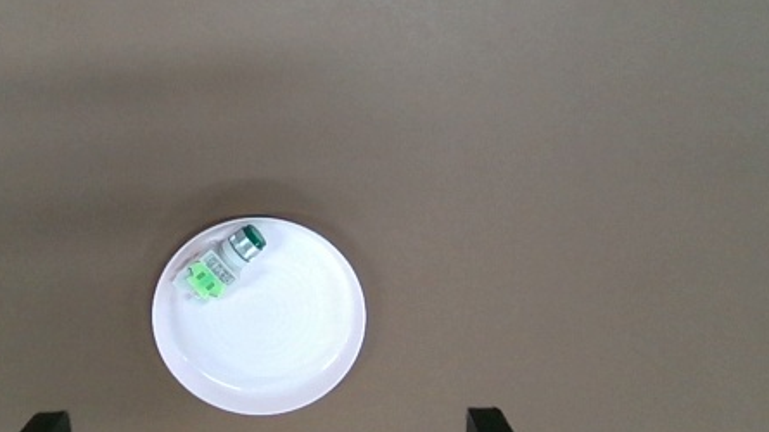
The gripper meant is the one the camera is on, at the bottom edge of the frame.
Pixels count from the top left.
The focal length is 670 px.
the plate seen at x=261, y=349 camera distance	0.601 metres.
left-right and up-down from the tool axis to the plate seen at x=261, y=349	Left by 0.031 metres, down by 0.144 metres.
